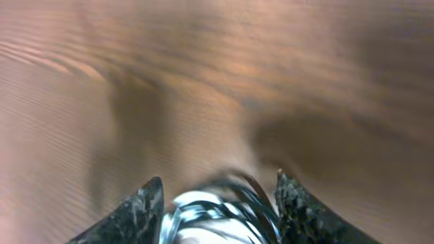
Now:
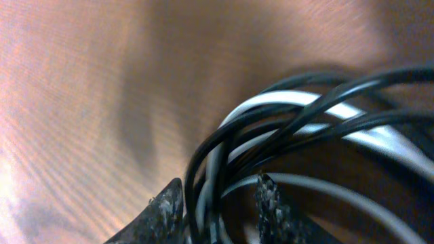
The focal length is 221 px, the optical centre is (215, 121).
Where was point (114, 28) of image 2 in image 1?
[104, 122]
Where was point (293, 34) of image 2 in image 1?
[206, 137]
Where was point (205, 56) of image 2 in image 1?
[161, 145]
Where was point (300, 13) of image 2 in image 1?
[209, 126]
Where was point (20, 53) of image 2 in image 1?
[26, 132]
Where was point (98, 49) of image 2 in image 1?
[92, 135]
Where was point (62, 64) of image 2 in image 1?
[63, 143]
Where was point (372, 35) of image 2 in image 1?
[240, 141]
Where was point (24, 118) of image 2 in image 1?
[26, 183]
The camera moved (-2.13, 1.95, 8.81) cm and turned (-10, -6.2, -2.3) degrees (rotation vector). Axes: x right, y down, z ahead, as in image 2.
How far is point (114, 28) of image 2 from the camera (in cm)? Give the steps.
Match in image 1: (104, 122)
Lens distortion: small
Without the rotation = (104, 122) rotated by (10, 6.2, 2.3) degrees = (132, 80)
Disparity in y = 80 − 28 = 52 px
Pixels from centre = 80 − 121 = -41 px
Depth = (focal length × move down − pixels from centre × move ahead) / disparity = (221 × 1.95 − (-41) × 8.81) / 52 = (430.95 − (-361.21)) / 52 = 792.16 / 52 = 15.2 cm
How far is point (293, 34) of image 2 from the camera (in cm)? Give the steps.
Match in image 1: (206, 137)
Lens distortion: small
Without the rotation = (206, 137) rotated by (10, 6.2, 2.3) degrees = (230, 98)
Disparity in y = 98 − 34 = 64 px
Pixels from centre = 98 − 121 = -23 px
Depth = (focal length × move down − pixels from centre × move ahead) / disparity = (221 × 1.95 − (-23) × 8.81) / 64 = (430.95 − (-202.63)) / 64 = 633.58 / 64 = 9.9 cm
